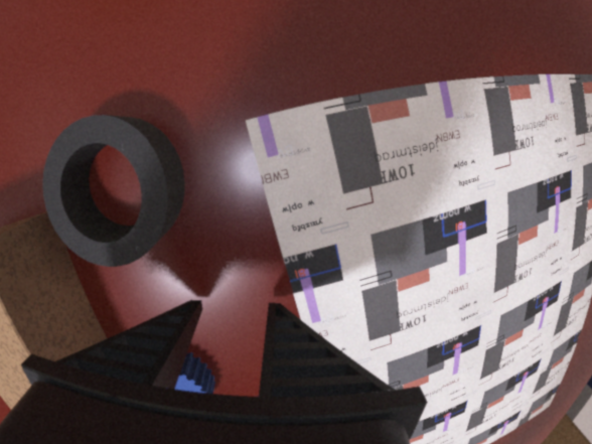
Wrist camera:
The camera is separated from the box seen at (16, 300) by 0.067 meters.
The spot at (225, 132) lies at roughly 0.095 meters from the camera.
The spot at (61, 14) lies at roughly 0.073 meters from the camera.
The spot at (335, 164) appears at a camera distance of 0.102 meters.
The camera is separated from the spot at (281, 91) by 0.093 meters.
From the viewpoint of this photo, the spot at (337, 219) is 0.107 meters away.
